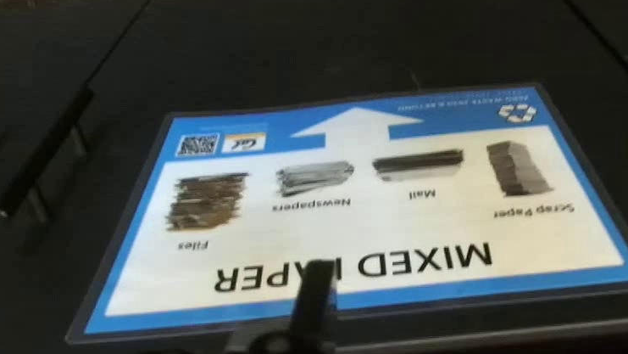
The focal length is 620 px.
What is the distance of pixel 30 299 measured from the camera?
0.347 meters

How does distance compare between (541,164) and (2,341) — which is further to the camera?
(541,164)

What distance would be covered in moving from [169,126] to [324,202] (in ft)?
0.557

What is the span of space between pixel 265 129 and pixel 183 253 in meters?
0.139

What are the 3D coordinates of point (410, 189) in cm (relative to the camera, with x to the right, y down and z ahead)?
(6.0, 0.8, 37.9)

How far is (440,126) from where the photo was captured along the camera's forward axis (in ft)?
1.435

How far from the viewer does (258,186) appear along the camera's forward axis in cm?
40.5

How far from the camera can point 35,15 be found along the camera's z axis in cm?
77.4

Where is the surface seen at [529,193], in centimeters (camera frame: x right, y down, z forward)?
(12.9, 1.0, 36.0)

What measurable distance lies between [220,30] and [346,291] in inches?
16.52

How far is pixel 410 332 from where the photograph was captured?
0.289m

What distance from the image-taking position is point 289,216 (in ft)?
1.225

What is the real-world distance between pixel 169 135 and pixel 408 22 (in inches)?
10.84

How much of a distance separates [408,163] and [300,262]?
110 millimetres

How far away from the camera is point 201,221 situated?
0.382m

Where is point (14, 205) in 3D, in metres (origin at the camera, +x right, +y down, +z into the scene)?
(-0.167, 0.016, 0.372)

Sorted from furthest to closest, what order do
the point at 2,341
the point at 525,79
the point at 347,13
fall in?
the point at 347,13
the point at 525,79
the point at 2,341

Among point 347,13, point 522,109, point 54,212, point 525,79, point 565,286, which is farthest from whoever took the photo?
point 347,13

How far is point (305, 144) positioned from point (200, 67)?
0.188 m

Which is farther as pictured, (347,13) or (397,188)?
(347,13)

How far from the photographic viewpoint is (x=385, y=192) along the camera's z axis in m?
0.381

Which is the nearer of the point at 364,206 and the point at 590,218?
the point at 590,218

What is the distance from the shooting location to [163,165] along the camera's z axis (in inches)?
17.40
